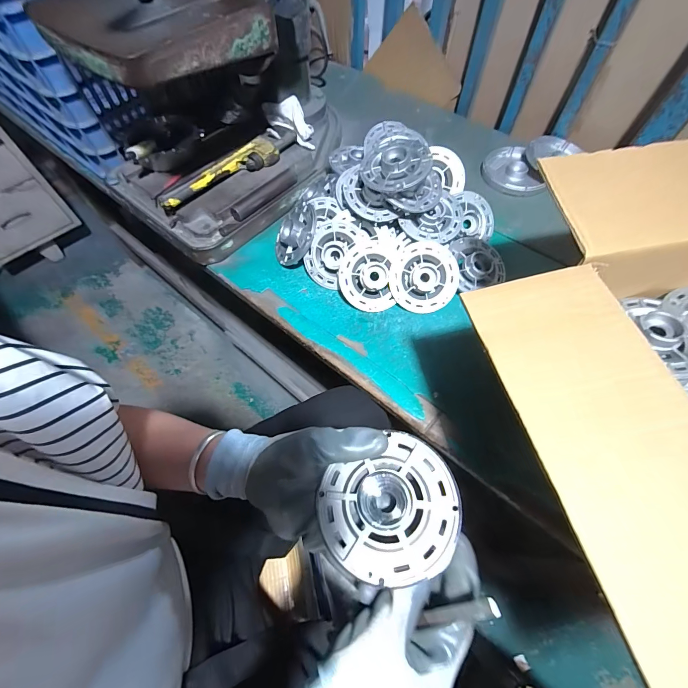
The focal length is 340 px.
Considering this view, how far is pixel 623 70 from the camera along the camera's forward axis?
0.672 meters

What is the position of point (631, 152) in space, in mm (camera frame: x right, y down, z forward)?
(317, -210, 373)

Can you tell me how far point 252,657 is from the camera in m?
0.383

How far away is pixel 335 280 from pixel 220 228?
8.96 inches

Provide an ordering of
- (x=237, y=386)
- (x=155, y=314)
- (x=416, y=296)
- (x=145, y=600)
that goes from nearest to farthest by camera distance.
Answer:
(x=145, y=600), (x=416, y=296), (x=237, y=386), (x=155, y=314)

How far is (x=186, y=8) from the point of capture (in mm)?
462

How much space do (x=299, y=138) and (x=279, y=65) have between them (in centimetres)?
12.8

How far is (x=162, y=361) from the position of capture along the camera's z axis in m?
1.319

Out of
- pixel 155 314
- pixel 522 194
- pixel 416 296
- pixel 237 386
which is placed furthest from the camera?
pixel 155 314

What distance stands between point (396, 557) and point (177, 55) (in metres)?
0.593

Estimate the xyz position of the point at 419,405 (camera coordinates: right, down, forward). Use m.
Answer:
(0.107, 0.088, 0.480)

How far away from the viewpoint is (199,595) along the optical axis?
1.230 feet

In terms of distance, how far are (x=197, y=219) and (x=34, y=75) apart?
36.5 centimetres

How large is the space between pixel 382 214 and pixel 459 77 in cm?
56.7

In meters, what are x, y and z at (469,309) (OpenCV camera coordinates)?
(0.114, -0.031, 0.309)

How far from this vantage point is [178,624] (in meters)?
0.291

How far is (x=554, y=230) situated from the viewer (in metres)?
0.647

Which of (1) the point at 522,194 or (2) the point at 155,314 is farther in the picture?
(2) the point at 155,314

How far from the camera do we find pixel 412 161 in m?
0.524

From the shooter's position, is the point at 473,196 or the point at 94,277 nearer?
the point at 473,196

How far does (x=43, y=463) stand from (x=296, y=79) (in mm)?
773

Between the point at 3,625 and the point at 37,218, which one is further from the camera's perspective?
the point at 37,218

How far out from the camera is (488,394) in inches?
18.11
